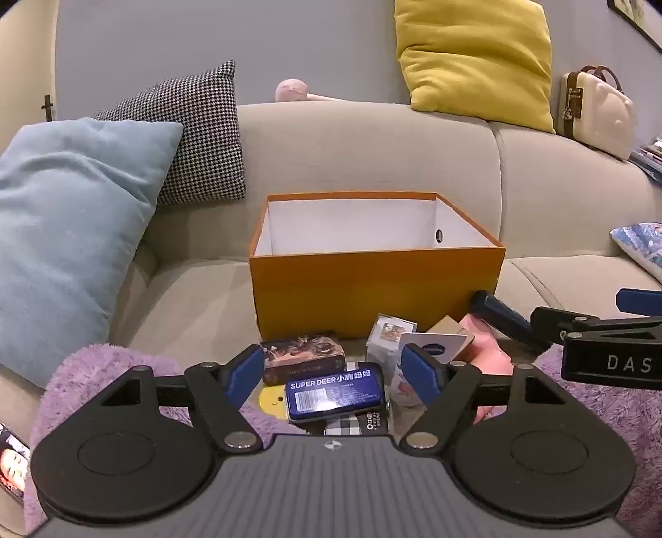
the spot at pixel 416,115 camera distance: 55 cm
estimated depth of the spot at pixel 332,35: 57 cm
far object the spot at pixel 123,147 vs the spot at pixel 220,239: the spot at pixel 220,239
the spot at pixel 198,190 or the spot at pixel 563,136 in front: the spot at pixel 198,190
